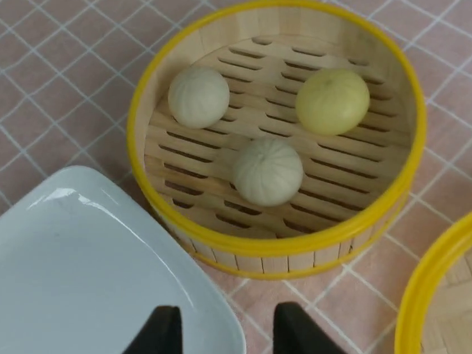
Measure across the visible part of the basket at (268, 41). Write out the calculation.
True size ≈ 21.6 cm
Opposite edges: (127, 139), (424, 139)
Apparent size = 424 − 127 = 297 px
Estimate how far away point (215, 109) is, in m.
0.412
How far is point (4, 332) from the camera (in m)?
0.411
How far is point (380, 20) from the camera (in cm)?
48.1
